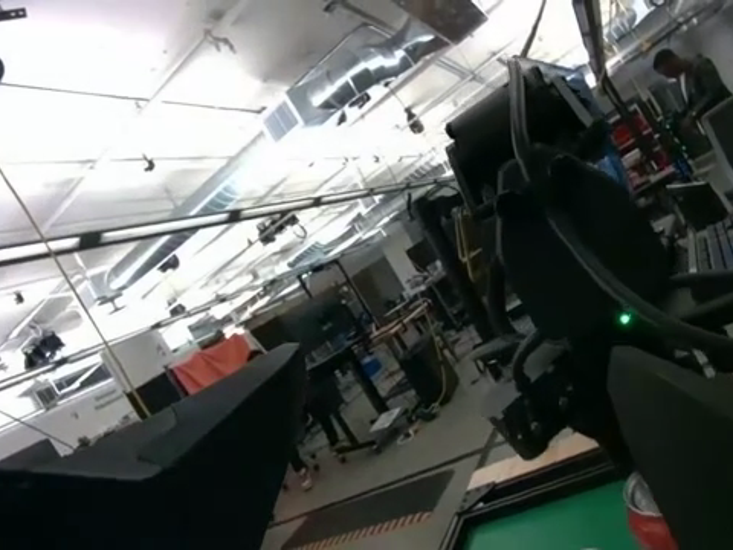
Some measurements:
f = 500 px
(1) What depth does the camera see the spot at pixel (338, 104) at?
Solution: Maybe 402.4 cm.
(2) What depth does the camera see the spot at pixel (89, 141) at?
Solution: Maybe 353.9 cm.
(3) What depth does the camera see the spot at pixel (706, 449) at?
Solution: Maybe 7.1 cm.
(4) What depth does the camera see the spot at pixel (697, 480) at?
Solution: Maybe 7.3 cm.
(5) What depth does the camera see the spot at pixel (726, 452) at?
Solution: Maybe 6.7 cm.
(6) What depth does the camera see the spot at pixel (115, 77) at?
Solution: Maybe 315.4 cm.
